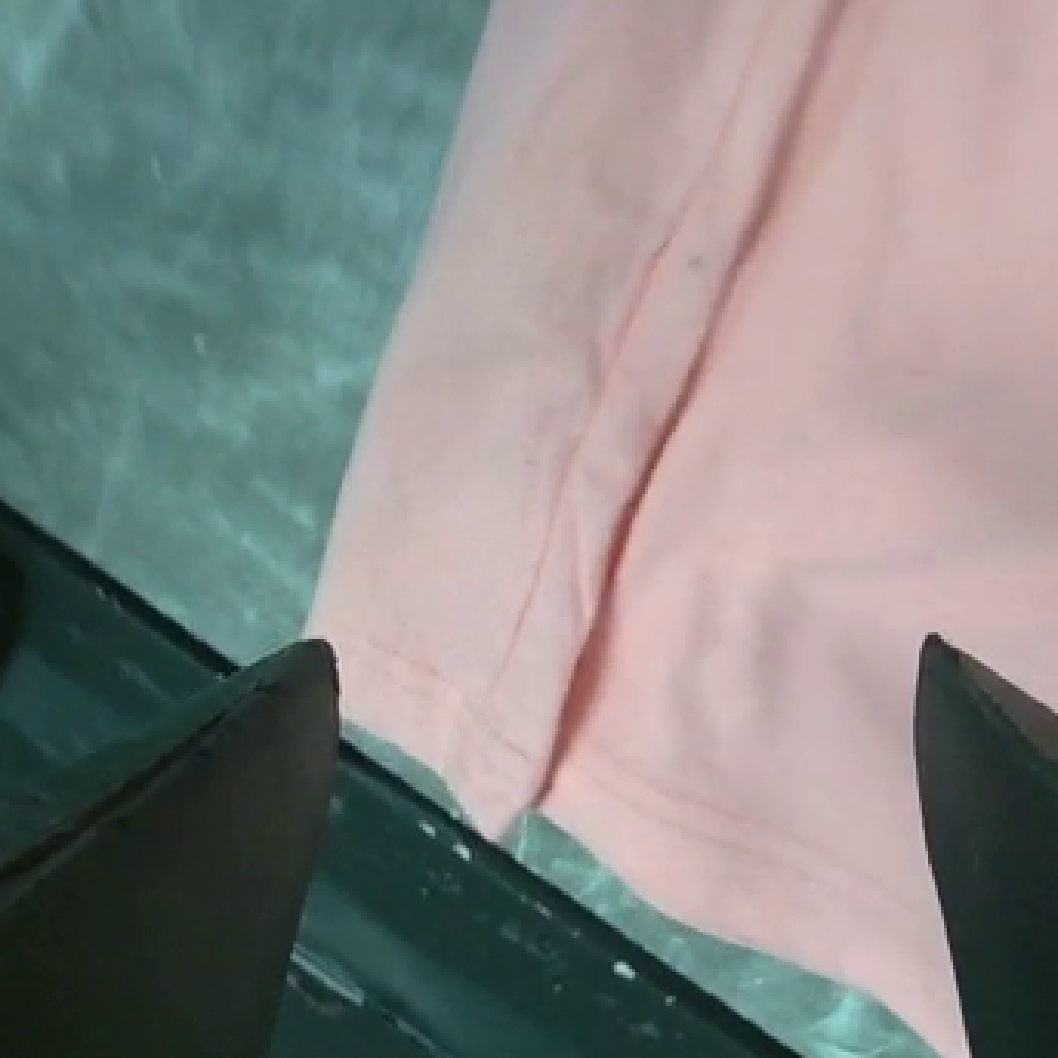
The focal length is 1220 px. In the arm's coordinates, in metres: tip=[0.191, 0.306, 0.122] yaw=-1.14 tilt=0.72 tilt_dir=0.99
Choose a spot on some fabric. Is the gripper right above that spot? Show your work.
Fabric: at (1041, 229)
Where the gripper would land: (873, 475)
Gap right in the image ≈ 0.029 m
Gap up in the image ≈ 0.049 m
Image right, in the arm's axes = (cos(yaw), sin(yaw)) = (cos(-1.14), sin(-1.14)) = (0.418, -0.909)
Image up, in the arm's axes = (-sin(yaw), cos(yaw)) = (0.909, 0.418)
Move = gap right * image right + gap up * image up = 0.029 * (0.418, -0.909) + 0.049 * (0.909, 0.418) = (0.057, -0.006) m
Goal = tip + move = (0.191, 0.306) + (0.057, -0.006) = (0.248, 0.300) m
Distance to move = sqrt(0.057^2 + (-0.006)^2) = 0.057 m
Lined up (within 0.02 m)? 0.057 >= 0.02, so no
